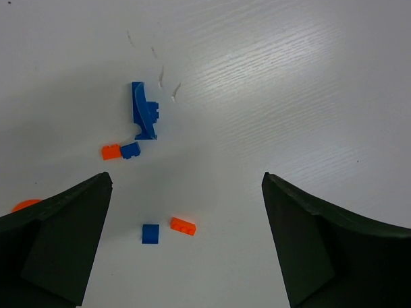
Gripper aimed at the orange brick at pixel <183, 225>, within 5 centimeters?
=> No
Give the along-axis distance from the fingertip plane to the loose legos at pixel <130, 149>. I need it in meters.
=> The loose legos at pixel <130, 149>: 0.066 meters.
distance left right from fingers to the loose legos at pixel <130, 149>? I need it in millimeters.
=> Estimate: 52 millimeters left.
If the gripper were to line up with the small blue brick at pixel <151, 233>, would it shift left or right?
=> For the small blue brick at pixel <151, 233>, it's left.
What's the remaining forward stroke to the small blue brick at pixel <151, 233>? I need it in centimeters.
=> It's 1.7 centimeters.
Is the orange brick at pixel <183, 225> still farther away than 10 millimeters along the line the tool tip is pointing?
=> Yes
